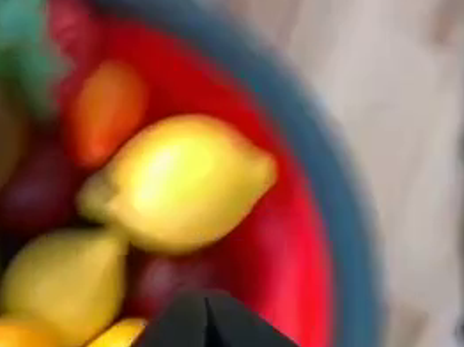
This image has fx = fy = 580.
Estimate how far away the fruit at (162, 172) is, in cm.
19.3
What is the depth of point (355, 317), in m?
0.184
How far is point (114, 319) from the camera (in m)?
0.204
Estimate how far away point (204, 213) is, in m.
0.184
